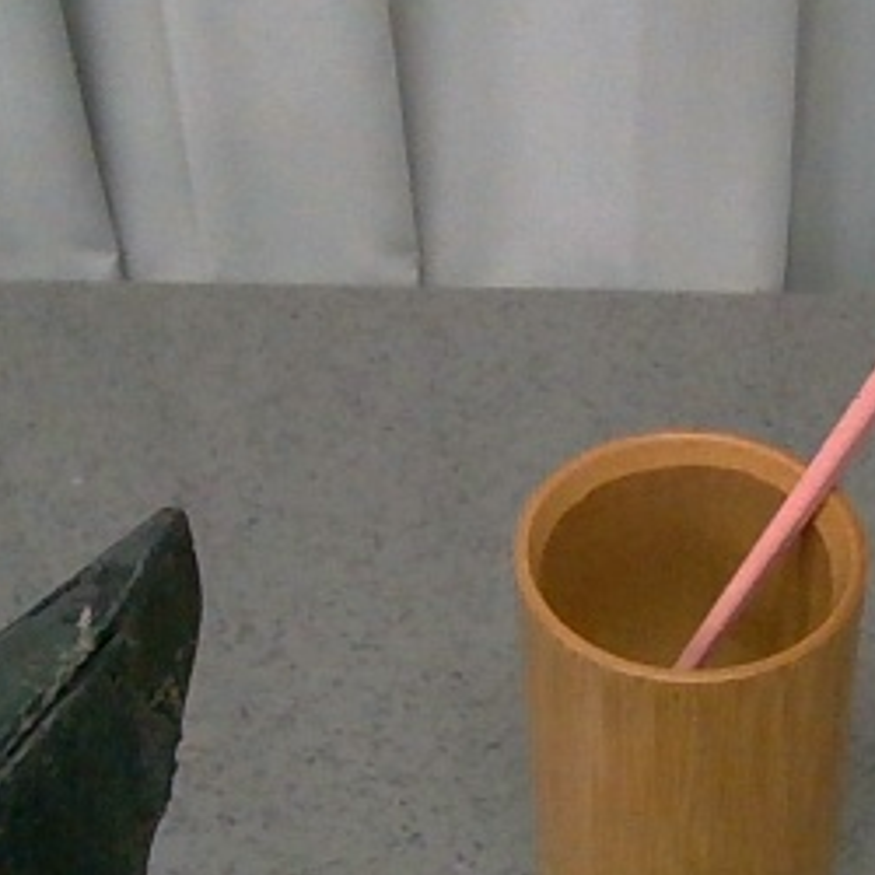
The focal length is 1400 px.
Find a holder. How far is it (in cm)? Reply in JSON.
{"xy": [691, 813], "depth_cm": 30.8}
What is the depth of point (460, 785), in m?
0.411
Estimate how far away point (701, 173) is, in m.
0.615
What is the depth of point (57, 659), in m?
0.081
